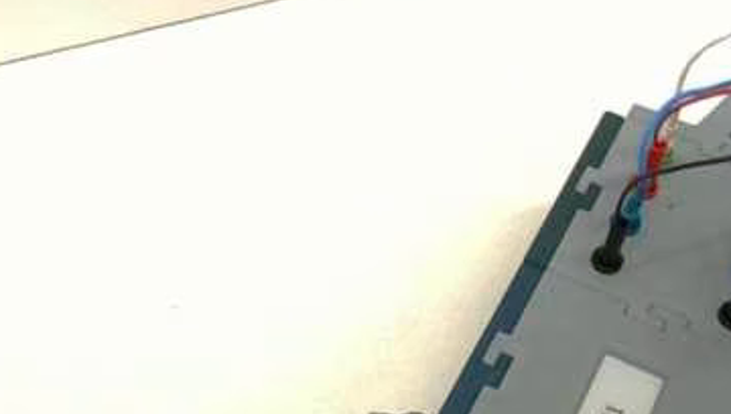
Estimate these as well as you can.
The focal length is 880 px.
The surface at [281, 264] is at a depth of 47.9 cm.
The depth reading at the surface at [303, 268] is 47.8 cm.
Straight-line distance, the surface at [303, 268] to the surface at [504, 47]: 21.0 cm.
